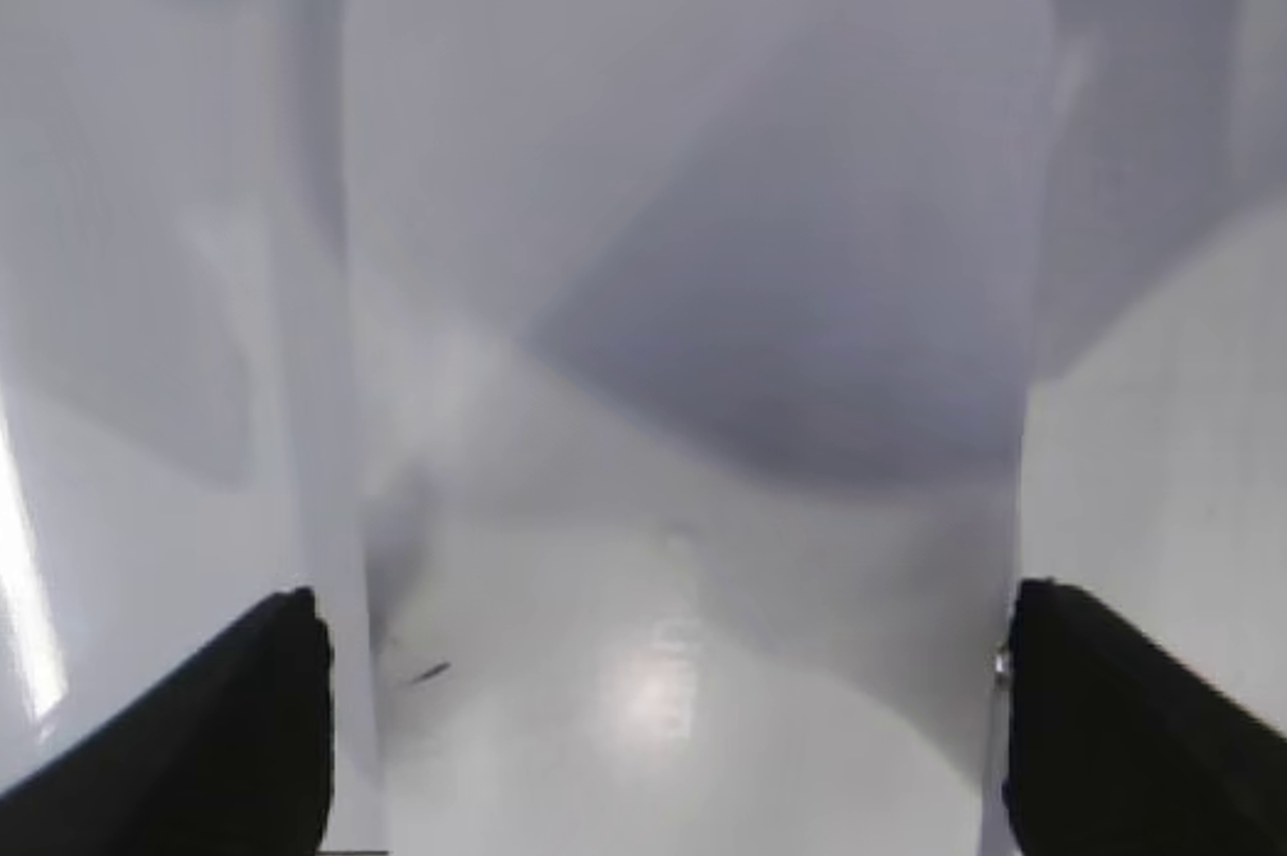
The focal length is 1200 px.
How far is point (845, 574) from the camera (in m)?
0.113
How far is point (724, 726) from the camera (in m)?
0.119
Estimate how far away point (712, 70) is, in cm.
10.7
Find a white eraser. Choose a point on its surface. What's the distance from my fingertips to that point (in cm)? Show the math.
Where the fingertips would meet: pixel (663, 663), depth ≈ 12.1 cm
White eraser: pixel (697, 480), depth ≈ 11.1 cm
Forward = object depth − fingertip depth = 11.1 − 12.1 = -1.0 cm
Right of the fingertips ≈ 0.3 cm
Down from the fingertips ≈ -1.9 cm
Distance = √(forward² + right² + down²) = √((-1.0)² + 0.3² + (-1.9)²) = 2.2 cm
